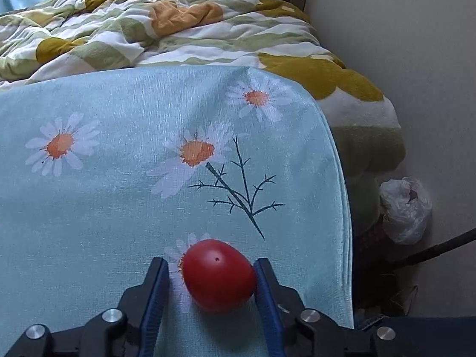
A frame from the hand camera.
- How wide is the red cherry tomato near (220,274), for grasping purposes?
(A) 30 mm
(B) 50 mm
- A
- i need the depth for the rumpled quilt near (131,24)
(A) 294 mm
(B) 1582 mm
(C) 903 mm
(D) 515 mm
- D
- Q: distance between the white plastic bag near (404,214) and the light blue daisy-print cloth near (105,208)?
(A) 1317 mm
(B) 401 mm
(C) 886 mm
(D) 596 mm
- D
